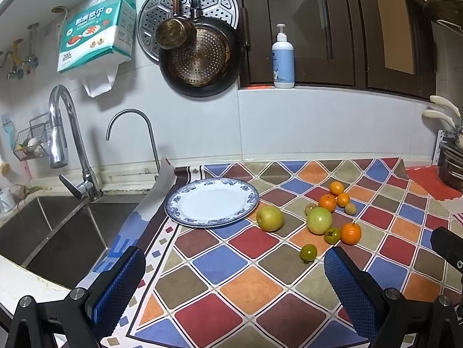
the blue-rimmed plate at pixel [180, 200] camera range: 517 mm
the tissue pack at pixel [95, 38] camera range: 376 mm
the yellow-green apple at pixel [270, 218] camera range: 383 mm
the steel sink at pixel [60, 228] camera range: 473 mm
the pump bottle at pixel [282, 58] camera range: 496 mm
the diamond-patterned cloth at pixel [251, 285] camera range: 292 mm
